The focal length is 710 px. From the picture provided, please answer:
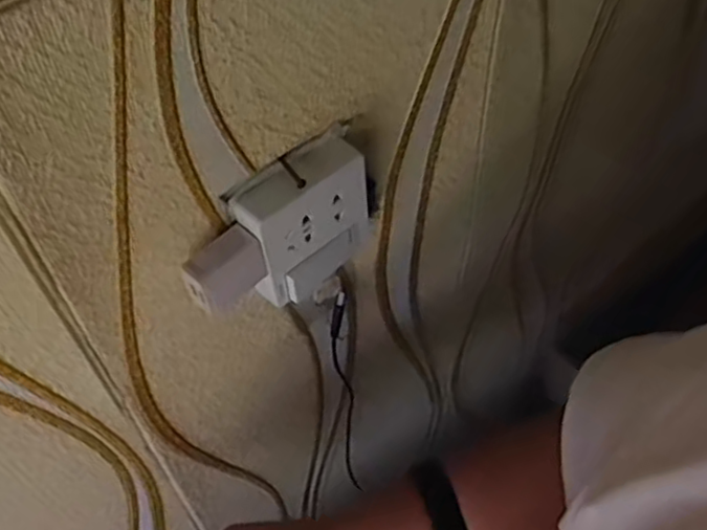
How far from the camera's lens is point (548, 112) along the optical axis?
25.24 inches

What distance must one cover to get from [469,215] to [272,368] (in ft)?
0.74

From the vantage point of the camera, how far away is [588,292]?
1.24m

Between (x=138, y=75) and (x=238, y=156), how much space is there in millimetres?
93

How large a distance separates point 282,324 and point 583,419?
0.24m

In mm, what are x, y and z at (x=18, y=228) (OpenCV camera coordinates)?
(-159, -17, 335)

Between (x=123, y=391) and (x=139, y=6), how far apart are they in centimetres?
26.4

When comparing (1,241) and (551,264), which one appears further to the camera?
(551,264)

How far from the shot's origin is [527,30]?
0.54 meters

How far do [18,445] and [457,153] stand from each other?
0.38 metres

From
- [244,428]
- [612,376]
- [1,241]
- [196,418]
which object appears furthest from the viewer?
[244,428]

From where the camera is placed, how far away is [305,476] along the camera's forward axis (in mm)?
754

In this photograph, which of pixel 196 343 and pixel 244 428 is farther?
pixel 244 428

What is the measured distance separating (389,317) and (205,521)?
9.94 inches

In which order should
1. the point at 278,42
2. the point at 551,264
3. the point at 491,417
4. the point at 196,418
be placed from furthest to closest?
the point at 551,264 > the point at 491,417 > the point at 196,418 > the point at 278,42

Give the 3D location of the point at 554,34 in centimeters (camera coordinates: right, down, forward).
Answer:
(16.2, -18.6, 57.1)

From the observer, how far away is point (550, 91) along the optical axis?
2.044ft

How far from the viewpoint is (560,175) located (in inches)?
38.98

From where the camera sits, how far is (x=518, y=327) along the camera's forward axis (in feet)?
2.95

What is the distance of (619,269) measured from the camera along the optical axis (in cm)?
120.2

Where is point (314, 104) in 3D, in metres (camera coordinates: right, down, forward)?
(-0.024, -0.099, 0.436)

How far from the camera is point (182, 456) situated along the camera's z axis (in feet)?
1.87
